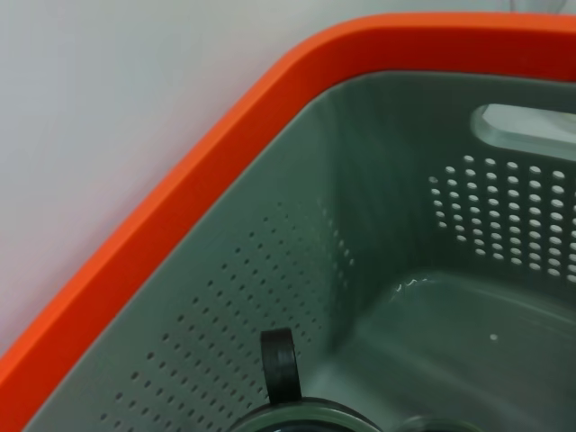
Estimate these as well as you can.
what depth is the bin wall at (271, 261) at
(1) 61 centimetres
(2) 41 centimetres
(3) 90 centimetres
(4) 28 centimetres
4
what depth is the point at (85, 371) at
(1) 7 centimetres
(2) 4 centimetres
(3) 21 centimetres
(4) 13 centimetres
3
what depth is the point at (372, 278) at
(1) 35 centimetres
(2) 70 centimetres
1
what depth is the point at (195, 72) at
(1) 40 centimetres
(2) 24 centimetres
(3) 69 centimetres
2
